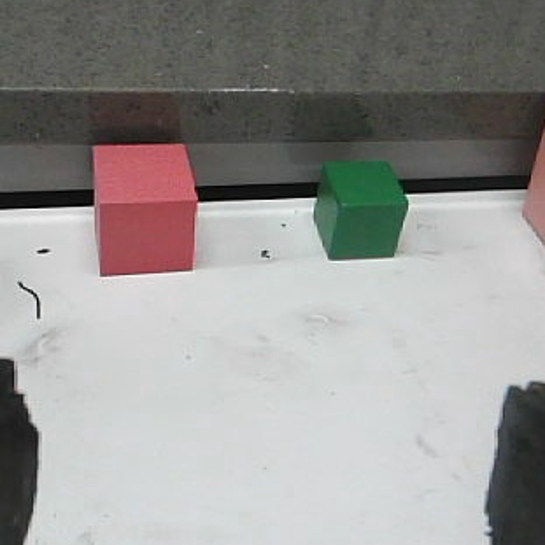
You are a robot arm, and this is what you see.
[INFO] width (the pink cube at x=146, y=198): 61 mm.
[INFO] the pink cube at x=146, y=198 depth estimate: 519 mm.
